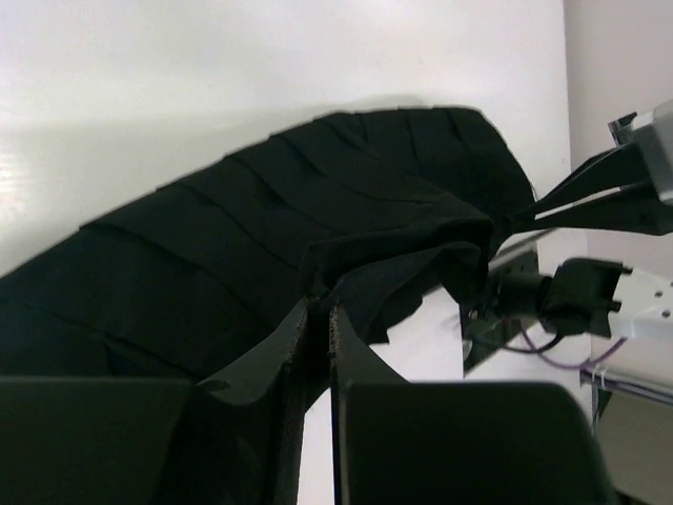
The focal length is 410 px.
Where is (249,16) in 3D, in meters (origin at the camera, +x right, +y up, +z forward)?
(-0.068, 0.187, 0.319)

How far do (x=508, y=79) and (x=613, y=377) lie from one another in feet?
1.99

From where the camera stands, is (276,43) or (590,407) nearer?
(276,43)

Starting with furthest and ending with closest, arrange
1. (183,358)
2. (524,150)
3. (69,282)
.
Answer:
(524,150) > (183,358) > (69,282)

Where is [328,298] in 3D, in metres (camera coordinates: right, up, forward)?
(-0.003, -0.014, 0.143)

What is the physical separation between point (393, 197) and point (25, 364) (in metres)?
0.28

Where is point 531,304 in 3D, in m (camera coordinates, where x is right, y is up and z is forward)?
(0.244, -0.060, 0.514)

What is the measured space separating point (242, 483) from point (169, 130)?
284 mm

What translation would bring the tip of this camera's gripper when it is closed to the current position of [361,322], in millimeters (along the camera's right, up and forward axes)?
(17, -12, 31)

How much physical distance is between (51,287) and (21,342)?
0.03 meters

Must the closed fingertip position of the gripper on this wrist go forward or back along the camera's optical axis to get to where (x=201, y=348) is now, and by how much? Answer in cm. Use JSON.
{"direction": "forward", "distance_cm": 12.9}

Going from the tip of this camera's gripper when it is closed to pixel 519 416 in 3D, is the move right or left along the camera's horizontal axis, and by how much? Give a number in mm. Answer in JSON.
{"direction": "right", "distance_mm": 20}

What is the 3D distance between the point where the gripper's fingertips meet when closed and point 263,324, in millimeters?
159

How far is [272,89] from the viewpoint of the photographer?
33.6cm

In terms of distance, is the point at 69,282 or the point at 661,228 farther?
the point at 69,282

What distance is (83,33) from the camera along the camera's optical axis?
0.25 m

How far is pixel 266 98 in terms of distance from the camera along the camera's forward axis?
0.33 m

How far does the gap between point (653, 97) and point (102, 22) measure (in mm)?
723

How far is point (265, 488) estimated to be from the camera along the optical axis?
0.06 metres

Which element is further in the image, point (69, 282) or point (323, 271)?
point (69, 282)

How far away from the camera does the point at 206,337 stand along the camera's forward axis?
0.28 m

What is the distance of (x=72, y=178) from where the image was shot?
254 mm

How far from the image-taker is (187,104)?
0.967ft

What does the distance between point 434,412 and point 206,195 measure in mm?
286

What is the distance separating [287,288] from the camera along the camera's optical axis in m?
0.31

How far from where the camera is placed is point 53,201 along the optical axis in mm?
248

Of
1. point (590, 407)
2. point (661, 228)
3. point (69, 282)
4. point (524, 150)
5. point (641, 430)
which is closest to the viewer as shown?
point (661, 228)
